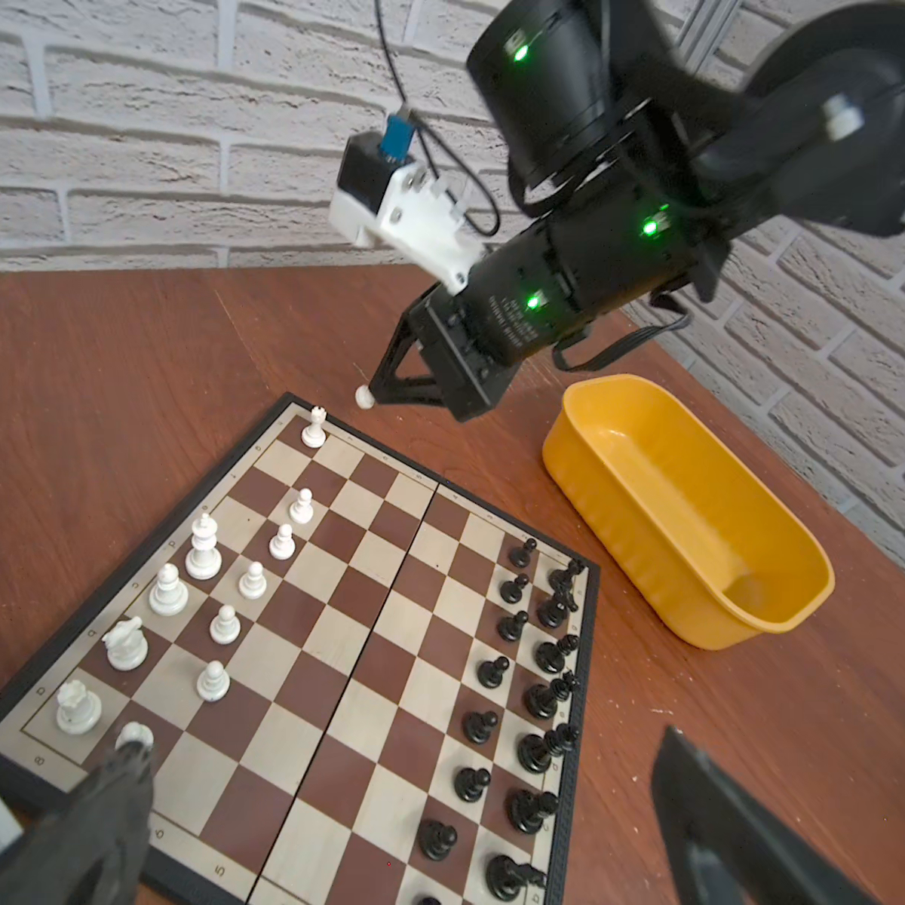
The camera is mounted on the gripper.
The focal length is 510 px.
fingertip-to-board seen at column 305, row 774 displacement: left by 5 centimetres, down by 16 centimetres and forward by 11 centimetres
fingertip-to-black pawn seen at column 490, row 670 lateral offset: right by 6 centimetres
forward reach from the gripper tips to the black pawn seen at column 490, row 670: 17 centimetres
